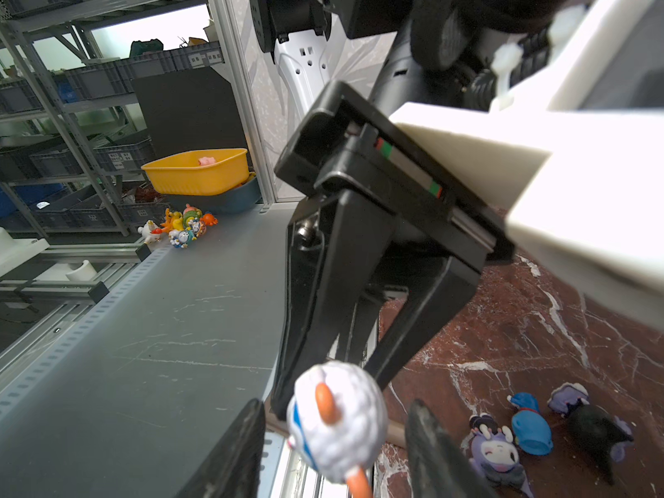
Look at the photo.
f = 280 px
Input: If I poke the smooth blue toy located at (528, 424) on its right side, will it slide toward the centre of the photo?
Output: Yes
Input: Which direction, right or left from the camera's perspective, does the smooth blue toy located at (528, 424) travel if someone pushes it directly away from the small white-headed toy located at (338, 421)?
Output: Right
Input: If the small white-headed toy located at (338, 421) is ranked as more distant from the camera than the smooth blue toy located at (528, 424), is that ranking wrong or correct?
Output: Wrong
